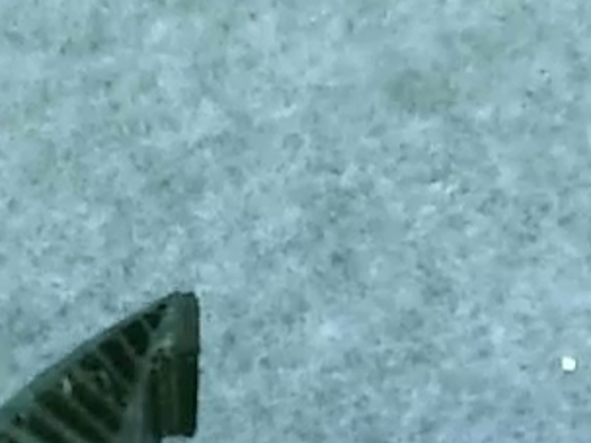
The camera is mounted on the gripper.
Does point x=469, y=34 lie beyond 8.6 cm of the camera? yes
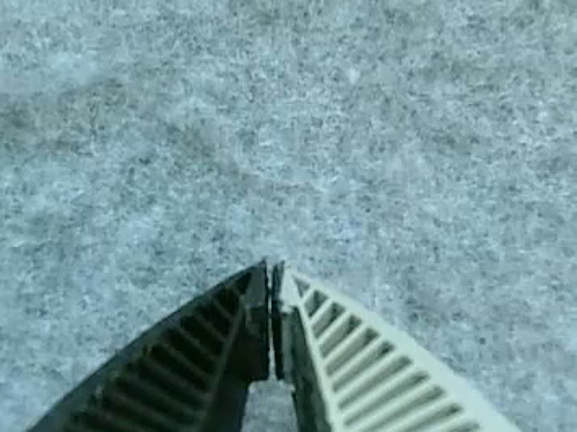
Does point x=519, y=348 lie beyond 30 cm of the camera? no
